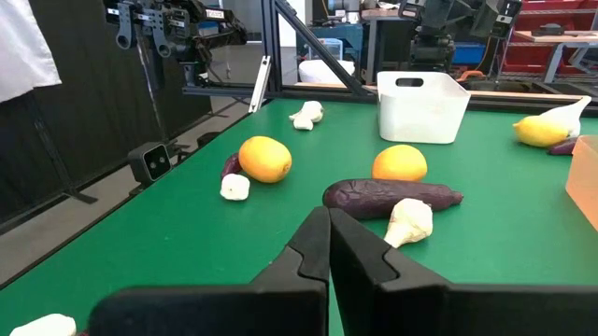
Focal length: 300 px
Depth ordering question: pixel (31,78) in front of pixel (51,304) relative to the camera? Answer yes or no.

no

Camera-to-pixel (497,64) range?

336.5 cm

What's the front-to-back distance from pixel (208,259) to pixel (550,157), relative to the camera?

17.0 cm

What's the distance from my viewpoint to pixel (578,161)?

34.6 cm

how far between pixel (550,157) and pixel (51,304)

62.7 cm

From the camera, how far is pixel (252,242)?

30.3 cm

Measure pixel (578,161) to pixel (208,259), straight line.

42.2 cm

